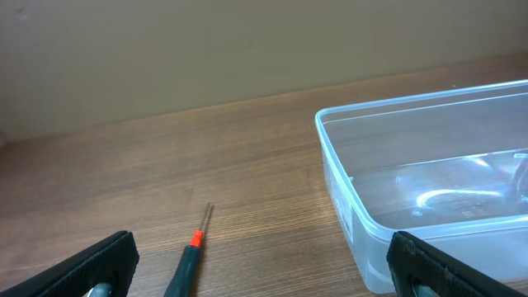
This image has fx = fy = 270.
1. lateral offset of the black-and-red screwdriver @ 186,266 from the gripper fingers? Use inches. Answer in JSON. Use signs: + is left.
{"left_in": 3.1}
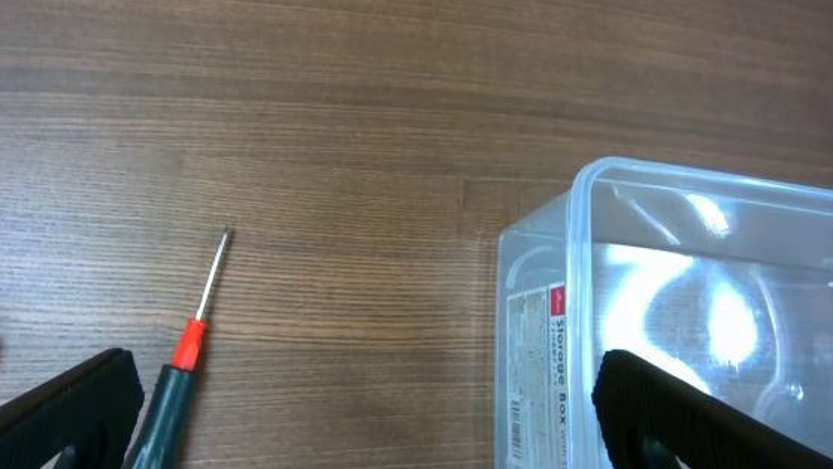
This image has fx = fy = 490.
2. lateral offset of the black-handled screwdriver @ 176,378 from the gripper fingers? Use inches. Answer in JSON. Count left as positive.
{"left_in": 3.5}
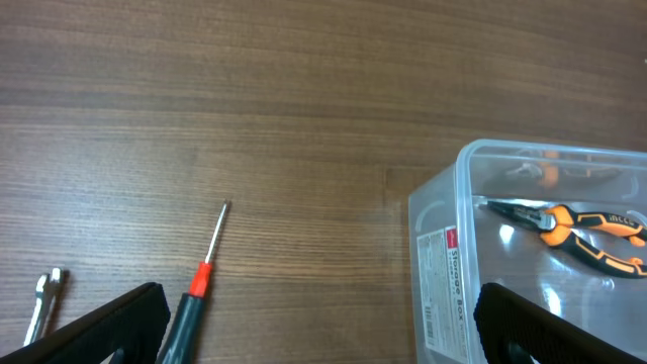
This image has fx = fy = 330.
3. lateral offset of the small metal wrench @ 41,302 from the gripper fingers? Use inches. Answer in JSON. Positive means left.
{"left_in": 7.4}
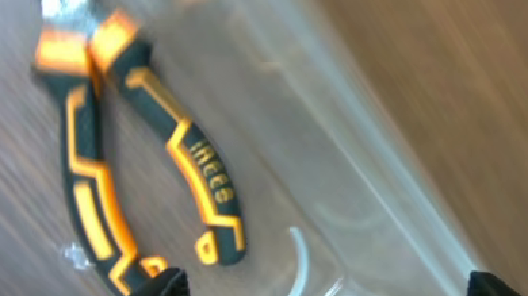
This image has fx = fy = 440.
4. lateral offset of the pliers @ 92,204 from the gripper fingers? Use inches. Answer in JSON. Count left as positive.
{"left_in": 3.3}
